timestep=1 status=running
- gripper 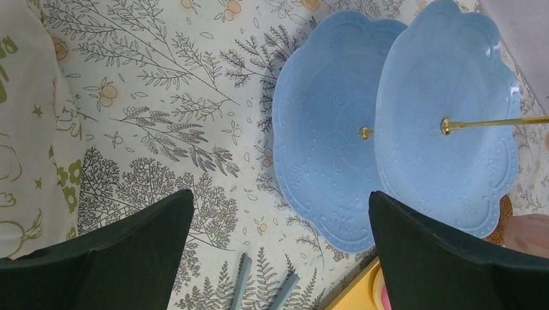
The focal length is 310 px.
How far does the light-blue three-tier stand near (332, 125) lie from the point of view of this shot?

Somewhere near 32.7 cm.

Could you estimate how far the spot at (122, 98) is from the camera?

The camera is 24.0 cm from the spot at (122, 98).

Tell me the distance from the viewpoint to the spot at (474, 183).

Maybe 28.0 cm.

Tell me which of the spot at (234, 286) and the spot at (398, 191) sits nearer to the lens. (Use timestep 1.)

Going with the spot at (398, 191).

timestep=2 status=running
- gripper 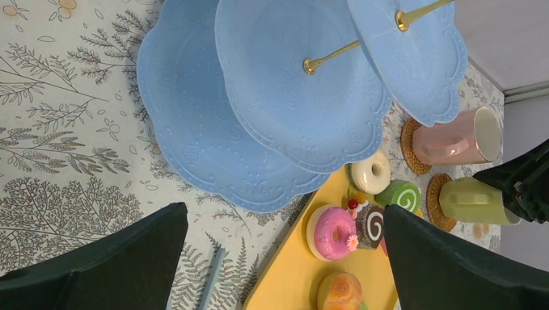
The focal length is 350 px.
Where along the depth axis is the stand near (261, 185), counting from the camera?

About 38.9 cm from the camera.

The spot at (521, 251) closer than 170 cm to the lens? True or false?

True.

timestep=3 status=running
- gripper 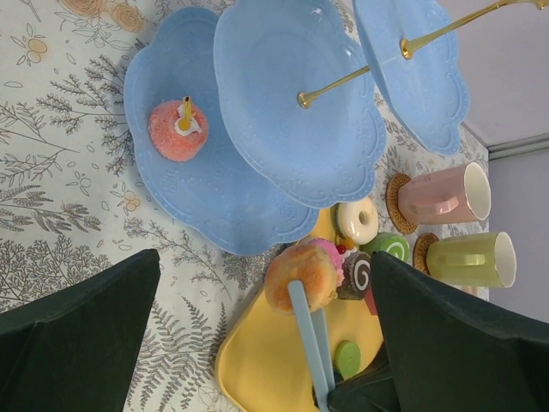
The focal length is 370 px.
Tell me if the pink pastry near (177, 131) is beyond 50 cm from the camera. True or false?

False.

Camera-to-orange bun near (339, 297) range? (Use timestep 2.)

Estimated at 40.0 cm.

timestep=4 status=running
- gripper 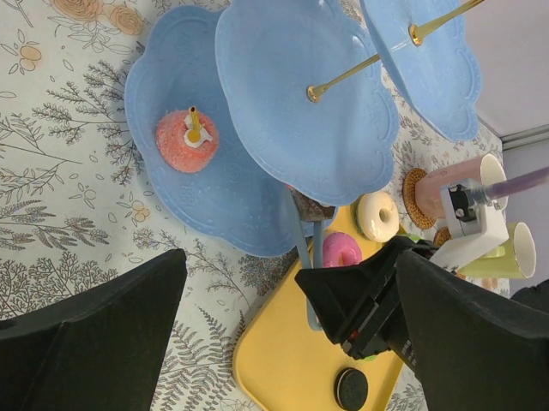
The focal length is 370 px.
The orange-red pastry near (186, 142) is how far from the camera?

I'd estimate 30.3 cm.

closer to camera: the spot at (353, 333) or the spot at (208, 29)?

Should be the spot at (353, 333).

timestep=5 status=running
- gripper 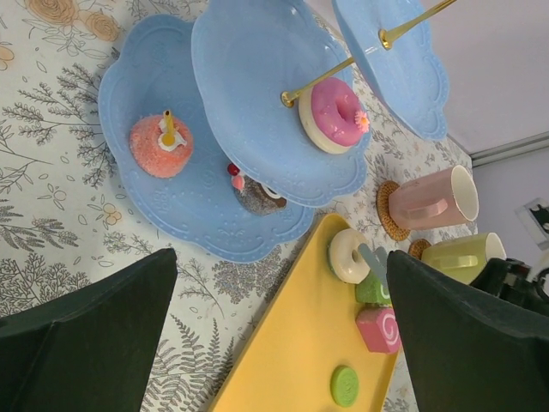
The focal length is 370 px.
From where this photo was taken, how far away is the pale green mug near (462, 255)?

Approximately 53.0 cm.

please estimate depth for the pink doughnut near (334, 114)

About 31.3 cm.

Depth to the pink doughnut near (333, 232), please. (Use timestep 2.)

Around 41.2 cm.

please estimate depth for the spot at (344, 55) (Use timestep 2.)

Estimated at 35.2 cm.

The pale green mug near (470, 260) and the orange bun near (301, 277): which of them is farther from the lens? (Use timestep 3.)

The pale green mug, it's more distant.

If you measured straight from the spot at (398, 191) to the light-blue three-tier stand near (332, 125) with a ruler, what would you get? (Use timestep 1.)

The distance is about 12.2 cm.

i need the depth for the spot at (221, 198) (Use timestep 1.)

Around 27.8 cm.

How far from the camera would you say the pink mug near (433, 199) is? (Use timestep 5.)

I'd say 50.0 cm.

